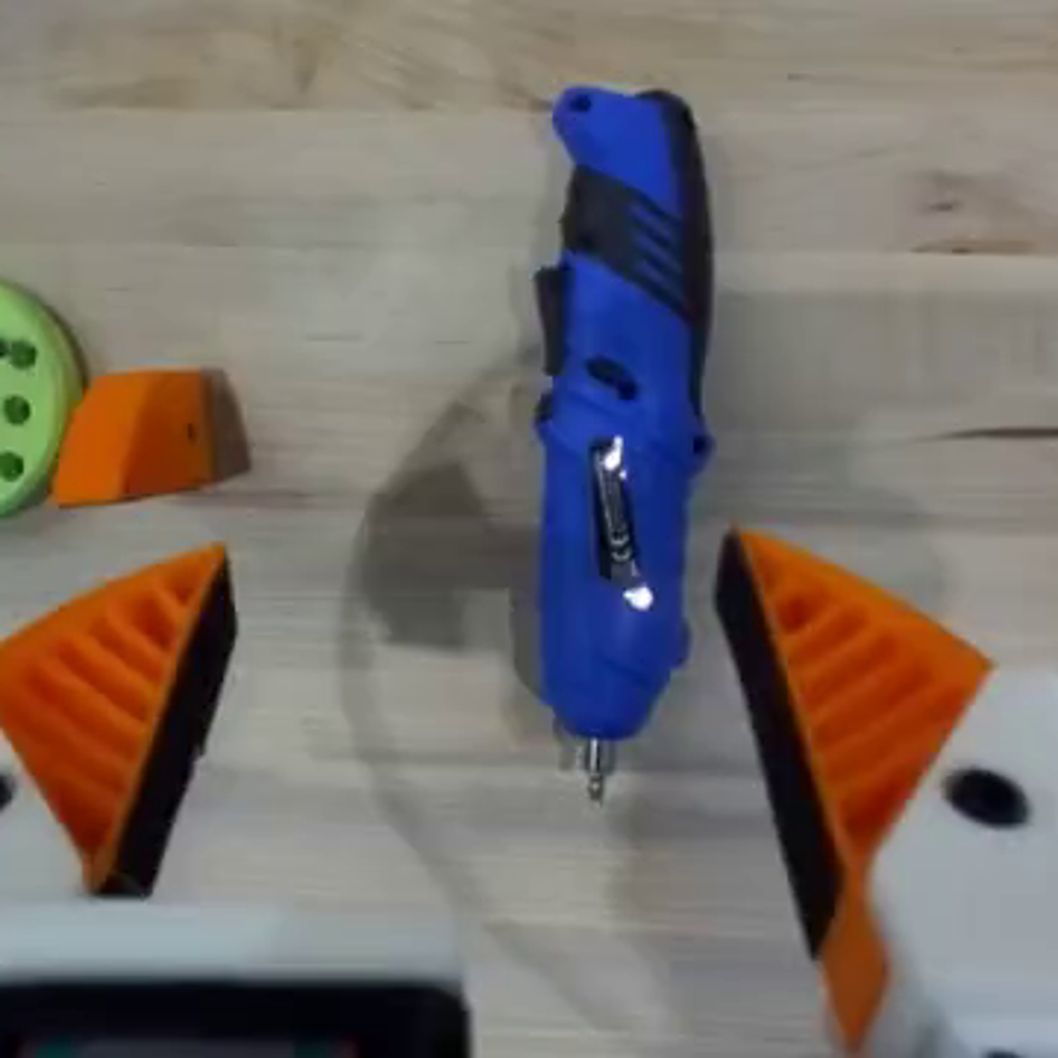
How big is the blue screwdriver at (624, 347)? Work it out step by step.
True size ≈ 19.7 cm
Edges: (624, 95), (624, 739)
Apparent size = 739 - 95 = 644 px
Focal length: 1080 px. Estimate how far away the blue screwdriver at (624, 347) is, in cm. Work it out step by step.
Depth = focal length * true size / apparent size = 1080 * 19.7 / 644 = 33.0 cm
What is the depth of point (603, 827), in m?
0.379
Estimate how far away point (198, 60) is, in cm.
36.8
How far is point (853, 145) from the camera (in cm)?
35.2
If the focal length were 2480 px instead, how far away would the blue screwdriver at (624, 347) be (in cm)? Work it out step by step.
Depth = focal length * true size / apparent size = 2480 * 19.7 / 644 = 75.9 cm
